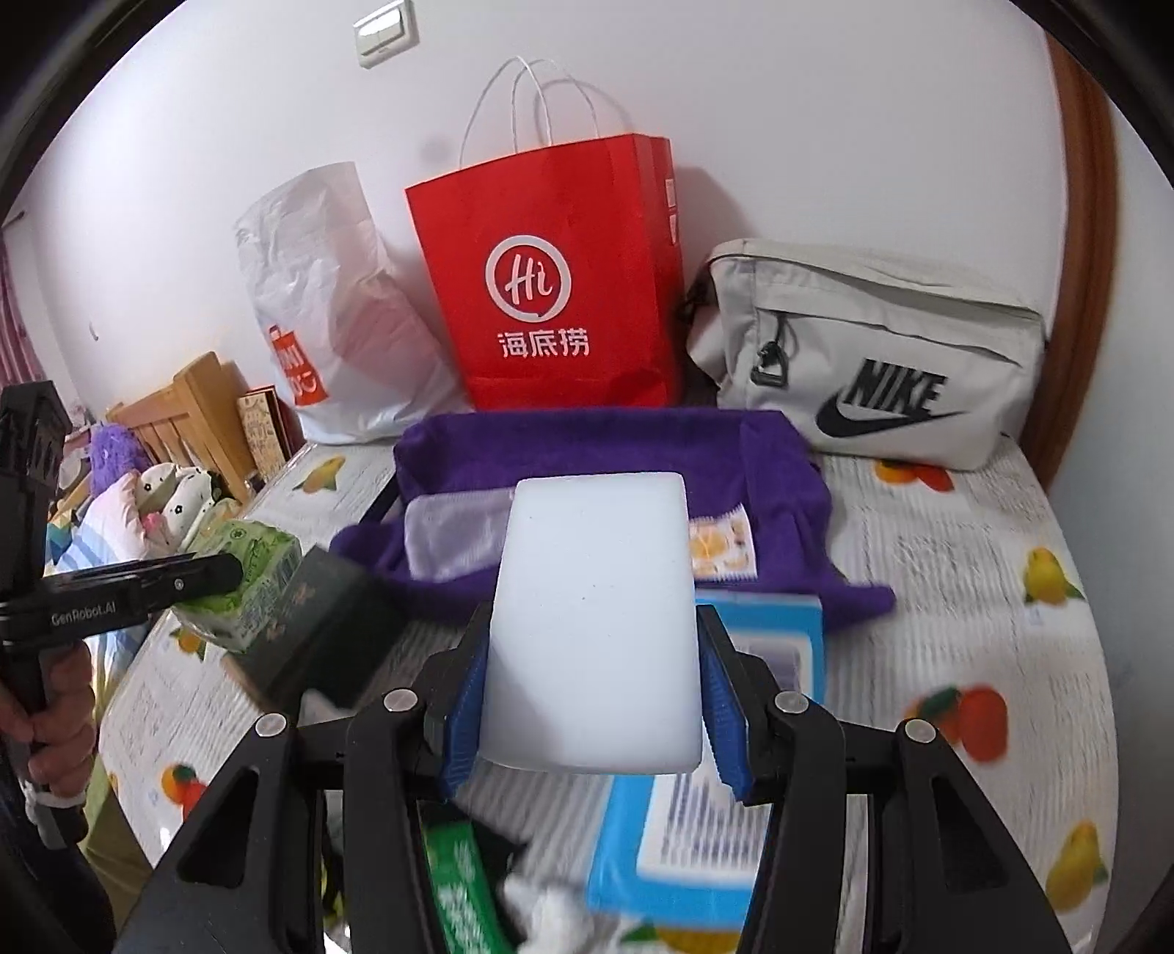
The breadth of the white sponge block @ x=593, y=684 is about 4.8 cm.
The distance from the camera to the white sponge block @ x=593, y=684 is 9.0 cm.
